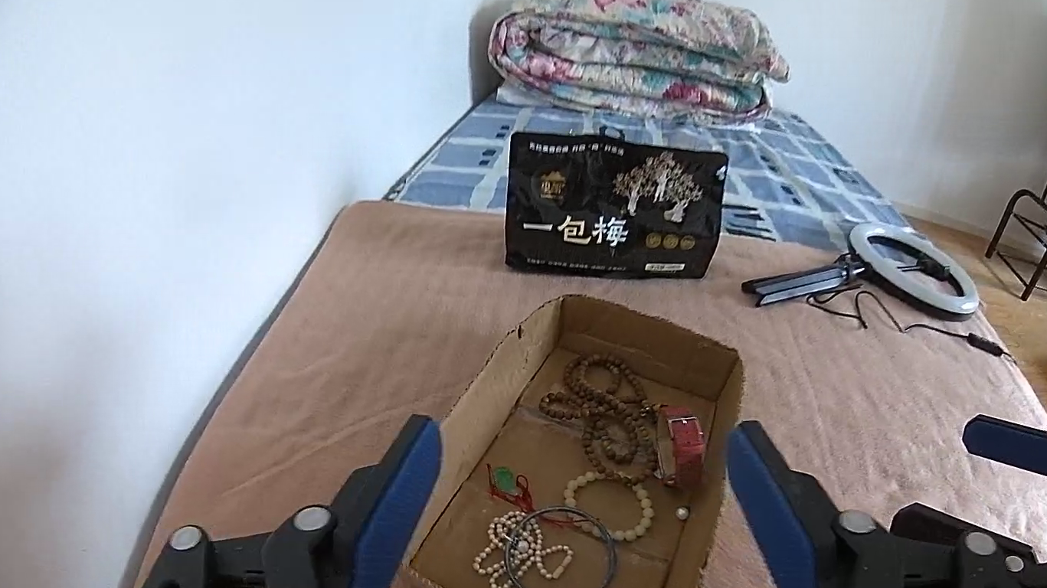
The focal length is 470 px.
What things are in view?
There is a cardboard box with beads, a bangle and a red-strapped item, plus a black package, a ring light, a folded quilt and a bed.
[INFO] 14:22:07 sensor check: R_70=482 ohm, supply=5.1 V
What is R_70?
R_70 is 482 ohm.
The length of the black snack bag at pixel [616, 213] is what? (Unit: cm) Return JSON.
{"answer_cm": 23.5}
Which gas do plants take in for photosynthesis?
Carbon dioxide
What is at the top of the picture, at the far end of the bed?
A folded floral quilt
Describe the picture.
A gripper reaches toward an open cardboard box of beads and other jewelry on a bed, with a black package, a ring light and a folded quilt beyond it.
